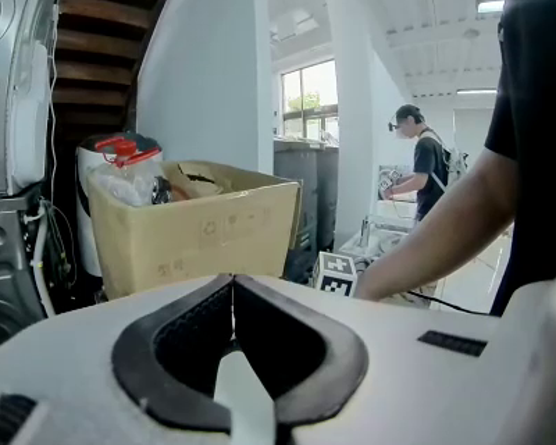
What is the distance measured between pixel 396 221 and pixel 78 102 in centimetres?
272.5

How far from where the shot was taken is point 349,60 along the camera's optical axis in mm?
1181

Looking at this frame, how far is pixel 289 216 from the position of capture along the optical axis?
27.61 inches

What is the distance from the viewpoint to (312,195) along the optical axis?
1415 mm

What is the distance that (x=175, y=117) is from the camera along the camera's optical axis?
1.16 meters

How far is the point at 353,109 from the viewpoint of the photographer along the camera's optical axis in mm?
1287

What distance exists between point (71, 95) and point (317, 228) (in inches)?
91.55

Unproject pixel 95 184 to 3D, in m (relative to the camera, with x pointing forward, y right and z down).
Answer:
(0.401, -0.460, -0.076)

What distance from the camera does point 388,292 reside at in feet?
1.23

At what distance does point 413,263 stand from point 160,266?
457 millimetres

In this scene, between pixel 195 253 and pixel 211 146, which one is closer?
pixel 195 253

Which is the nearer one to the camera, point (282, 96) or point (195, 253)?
point (195, 253)

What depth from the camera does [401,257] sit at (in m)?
0.37

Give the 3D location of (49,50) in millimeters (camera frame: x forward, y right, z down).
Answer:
(326, -886, -639)

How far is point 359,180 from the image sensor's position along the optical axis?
4.672 feet

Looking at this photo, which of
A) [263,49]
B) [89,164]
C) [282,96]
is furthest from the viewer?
[282,96]

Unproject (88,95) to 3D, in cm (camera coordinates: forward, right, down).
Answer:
(110.7, -161.8, -104.0)

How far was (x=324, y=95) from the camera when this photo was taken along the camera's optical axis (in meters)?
3.98

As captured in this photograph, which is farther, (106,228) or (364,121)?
(364,121)

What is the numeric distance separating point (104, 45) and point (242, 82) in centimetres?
127.2

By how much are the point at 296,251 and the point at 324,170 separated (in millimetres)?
623

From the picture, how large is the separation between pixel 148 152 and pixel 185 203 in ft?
0.85

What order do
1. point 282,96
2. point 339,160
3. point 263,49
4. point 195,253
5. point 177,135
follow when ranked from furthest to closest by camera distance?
point 282,96
point 339,160
point 177,135
point 263,49
point 195,253
